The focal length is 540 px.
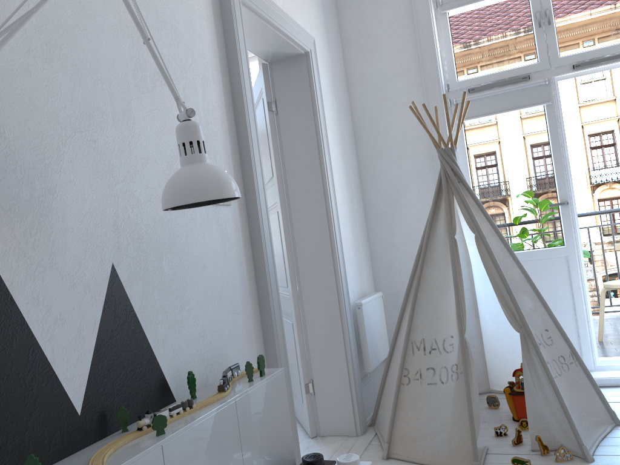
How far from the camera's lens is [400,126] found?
3.52 metres

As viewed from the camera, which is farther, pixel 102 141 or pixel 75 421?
pixel 102 141

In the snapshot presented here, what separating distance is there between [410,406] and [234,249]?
1.20m

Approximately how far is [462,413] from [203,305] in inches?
51.1

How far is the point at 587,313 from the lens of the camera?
325cm

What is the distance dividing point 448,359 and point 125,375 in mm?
1604

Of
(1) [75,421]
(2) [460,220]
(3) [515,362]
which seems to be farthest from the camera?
(3) [515,362]

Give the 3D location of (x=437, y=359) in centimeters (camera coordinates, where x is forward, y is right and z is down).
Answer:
(254, 60, 58)

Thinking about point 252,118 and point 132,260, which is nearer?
point 132,260

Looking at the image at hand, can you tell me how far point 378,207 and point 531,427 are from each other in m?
1.67

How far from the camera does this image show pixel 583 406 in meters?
2.48

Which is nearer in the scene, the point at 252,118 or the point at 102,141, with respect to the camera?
the point at 102,141

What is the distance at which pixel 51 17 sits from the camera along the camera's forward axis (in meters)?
1.30

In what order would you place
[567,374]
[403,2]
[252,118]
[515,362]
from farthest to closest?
[403,2] > [515,362] > [567,374] > [252,118]

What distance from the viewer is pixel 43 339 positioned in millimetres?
1157

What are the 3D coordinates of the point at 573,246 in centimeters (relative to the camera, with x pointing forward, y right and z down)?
(327, 160, 6)

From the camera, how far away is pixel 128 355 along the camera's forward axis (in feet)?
4.54

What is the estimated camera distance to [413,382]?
2554mm

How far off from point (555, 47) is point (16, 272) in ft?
10.7

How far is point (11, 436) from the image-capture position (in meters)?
1.06

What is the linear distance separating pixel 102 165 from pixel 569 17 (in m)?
3.04

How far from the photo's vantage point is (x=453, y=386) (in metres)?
2.43

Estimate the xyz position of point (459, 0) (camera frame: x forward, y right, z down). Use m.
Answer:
(3.47, 0.97, -1.53)
